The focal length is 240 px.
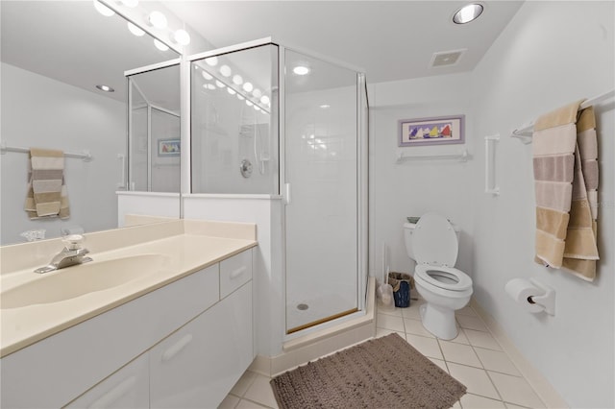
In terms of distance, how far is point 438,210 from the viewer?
2428 mm

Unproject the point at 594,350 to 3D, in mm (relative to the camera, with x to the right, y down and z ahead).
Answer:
(1210, 618, 1016)

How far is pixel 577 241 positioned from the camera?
1039mm

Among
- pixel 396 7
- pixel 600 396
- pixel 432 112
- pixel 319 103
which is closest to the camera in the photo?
pixel 600 396

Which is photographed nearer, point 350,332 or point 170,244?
point 170,244

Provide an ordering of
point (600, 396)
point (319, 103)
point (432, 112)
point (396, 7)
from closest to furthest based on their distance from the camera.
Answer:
point (600, 396), point (396, 7), point (319, 103), point (432, 112)

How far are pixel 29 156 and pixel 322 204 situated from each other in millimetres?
1695

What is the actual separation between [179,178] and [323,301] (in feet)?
4.58

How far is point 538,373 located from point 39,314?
2.18m

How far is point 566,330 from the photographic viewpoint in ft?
3.83

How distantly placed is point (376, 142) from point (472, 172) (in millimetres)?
952

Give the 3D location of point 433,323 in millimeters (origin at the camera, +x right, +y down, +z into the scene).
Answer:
(968, 909, 1845)

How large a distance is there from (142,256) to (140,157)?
59cm

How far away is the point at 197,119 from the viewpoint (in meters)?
1.67

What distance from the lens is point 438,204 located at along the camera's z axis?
7.96 ft

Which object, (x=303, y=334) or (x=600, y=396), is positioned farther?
(x=303, y=334)

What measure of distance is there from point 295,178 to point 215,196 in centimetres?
57

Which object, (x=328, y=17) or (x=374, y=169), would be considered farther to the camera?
(x=374, y=169)

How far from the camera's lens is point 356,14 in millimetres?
1579

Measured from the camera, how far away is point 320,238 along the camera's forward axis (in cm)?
211

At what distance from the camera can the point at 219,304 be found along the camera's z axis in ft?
3.55

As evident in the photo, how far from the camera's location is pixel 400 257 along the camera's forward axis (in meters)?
2.55

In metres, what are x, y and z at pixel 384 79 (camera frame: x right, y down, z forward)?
(0.78, -1.27, 2.44)
